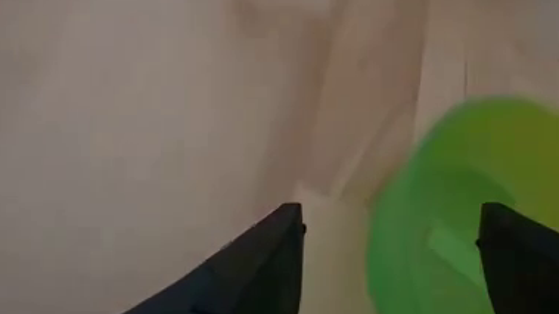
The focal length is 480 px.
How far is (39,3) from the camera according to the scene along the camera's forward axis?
0.582 ft

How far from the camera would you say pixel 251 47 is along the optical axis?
19.7cm

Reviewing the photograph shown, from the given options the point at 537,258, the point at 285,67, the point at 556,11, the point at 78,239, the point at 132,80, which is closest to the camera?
the point at 537,258

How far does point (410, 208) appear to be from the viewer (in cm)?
19.0

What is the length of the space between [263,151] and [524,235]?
0.12 meters

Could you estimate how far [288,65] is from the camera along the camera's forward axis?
7.87 inches

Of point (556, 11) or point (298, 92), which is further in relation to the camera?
point (556, 11)

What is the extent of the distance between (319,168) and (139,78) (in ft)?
0.24

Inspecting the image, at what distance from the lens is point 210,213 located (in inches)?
6.78

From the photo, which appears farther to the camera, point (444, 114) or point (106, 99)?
point (444, 114)

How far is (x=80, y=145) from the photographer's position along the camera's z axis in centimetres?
16.7

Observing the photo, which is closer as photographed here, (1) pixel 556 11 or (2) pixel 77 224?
(2) pixel 77 224

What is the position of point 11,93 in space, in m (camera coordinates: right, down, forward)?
(-0.085, -0.021, 0.166)

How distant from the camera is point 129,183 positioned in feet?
0.55

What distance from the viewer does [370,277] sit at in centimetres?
18.0

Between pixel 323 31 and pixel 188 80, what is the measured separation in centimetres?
6.5

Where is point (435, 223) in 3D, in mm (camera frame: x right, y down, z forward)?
(66, 28, 196)

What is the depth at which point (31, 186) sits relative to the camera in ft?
0.52

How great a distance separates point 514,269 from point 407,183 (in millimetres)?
111

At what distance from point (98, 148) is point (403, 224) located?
113 mm

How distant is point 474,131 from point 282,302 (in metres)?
0.14

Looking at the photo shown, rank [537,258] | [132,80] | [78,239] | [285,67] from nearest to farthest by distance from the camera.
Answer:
1. [537,258]
2. [78,239]
3. [132,80]
4. [285,67]

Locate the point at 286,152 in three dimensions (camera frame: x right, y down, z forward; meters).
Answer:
(0.003, -0.002, 0.187)
